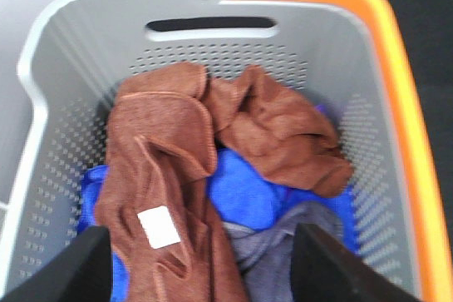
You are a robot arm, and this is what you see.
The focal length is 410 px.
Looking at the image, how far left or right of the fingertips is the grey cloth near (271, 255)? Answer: 2.4 in to the right
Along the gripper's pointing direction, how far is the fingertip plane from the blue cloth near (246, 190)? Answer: approx. 8.9 in
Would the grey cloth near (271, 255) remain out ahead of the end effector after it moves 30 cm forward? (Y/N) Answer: N
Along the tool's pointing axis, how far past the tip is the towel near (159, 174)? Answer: approx. 5.5 in
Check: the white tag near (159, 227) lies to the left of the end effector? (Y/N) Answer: Y
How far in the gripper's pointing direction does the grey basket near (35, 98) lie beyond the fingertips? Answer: approx. 8.1 in
